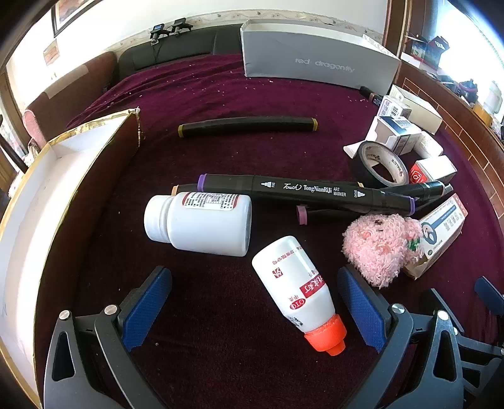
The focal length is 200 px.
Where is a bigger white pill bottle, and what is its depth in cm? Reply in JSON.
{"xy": [198, 223], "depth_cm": 9.9}
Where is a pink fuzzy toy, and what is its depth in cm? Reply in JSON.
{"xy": [380, 247], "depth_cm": 9.6}
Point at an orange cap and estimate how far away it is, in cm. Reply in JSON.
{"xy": [326, 334], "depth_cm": 7.8}
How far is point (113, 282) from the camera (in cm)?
10.7
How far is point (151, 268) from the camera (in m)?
0.115
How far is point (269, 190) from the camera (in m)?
0.115
